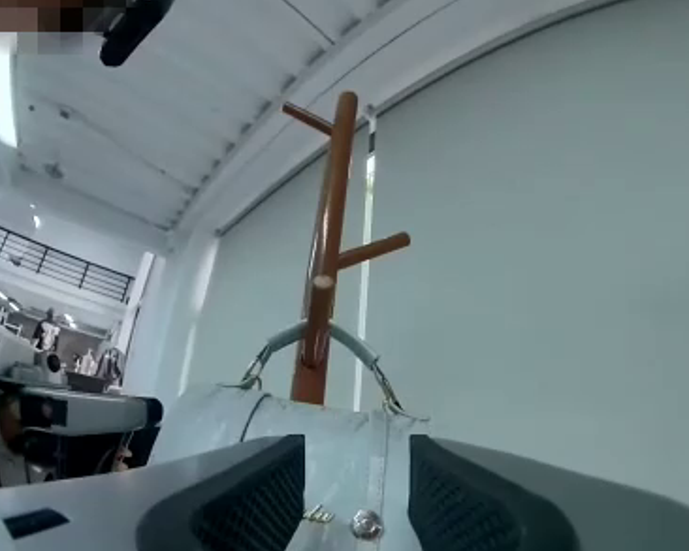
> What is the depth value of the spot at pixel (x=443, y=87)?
I'd say 103.9cm.
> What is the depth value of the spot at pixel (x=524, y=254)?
I'd say 60.7cm.
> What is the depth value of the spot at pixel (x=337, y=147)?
I'd say 37.1cm.
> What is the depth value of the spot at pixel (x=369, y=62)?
I'd say 116.4cm.
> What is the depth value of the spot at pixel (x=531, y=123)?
I'd say 70.2cm.
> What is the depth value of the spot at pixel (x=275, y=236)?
I'd say 158.6cm.
